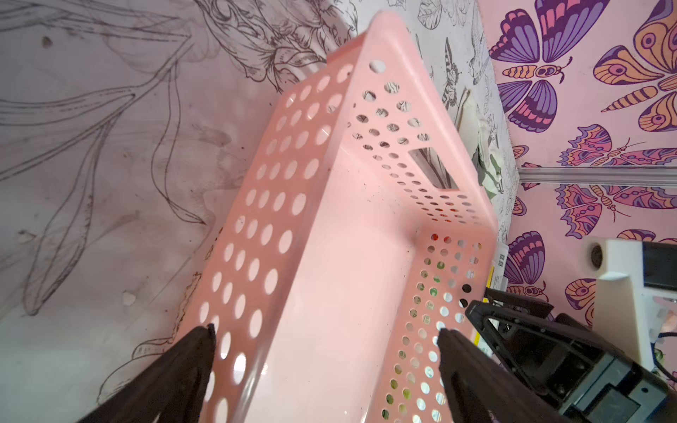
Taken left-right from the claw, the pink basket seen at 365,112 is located 2.3 centimeters right.
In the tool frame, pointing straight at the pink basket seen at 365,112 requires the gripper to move up.
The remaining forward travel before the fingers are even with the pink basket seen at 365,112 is 9.1 centimeters.
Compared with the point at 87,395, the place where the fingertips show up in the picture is higher.
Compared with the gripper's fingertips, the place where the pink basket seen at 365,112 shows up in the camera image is higher.
